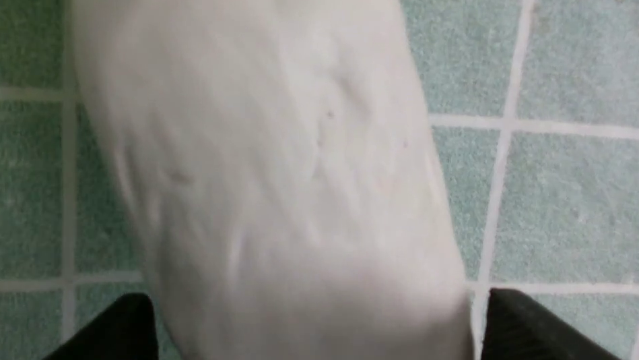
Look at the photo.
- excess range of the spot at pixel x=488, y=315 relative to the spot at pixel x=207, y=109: 2 centimetres
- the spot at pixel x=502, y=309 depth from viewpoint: 11 centimetres
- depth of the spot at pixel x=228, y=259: 10 centimetres
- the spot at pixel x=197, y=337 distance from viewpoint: 10 centimetres
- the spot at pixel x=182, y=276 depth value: 10 centimetres
